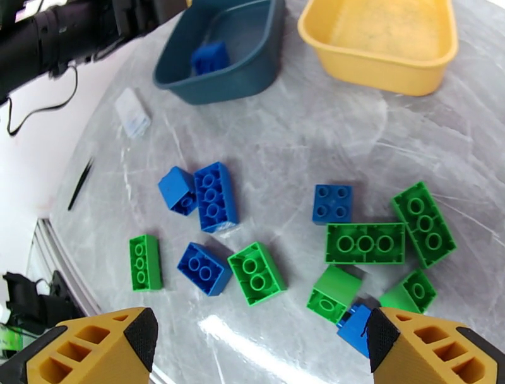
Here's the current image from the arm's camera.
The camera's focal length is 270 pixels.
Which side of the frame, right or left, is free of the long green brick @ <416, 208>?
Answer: left
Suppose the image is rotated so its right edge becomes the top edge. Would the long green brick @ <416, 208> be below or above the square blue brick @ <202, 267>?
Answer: above
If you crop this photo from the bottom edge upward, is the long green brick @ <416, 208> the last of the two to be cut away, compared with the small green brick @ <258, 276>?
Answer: yes
